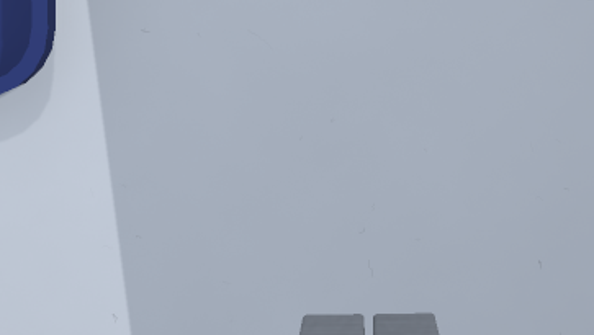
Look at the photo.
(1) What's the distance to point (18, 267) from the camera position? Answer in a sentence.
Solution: From the lens, point (18, 267) is about 323 mm away.
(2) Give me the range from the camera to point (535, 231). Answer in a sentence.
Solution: Point (535, 231) has a depth from the camera of 343 mm.
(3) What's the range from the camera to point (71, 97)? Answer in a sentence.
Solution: Point (71, 97) lies at roughly 316 mm from the camera.
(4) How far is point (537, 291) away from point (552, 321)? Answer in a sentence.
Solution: The real-world distance between point (537, 291) and point (552, 321) is approximately 14 mm.
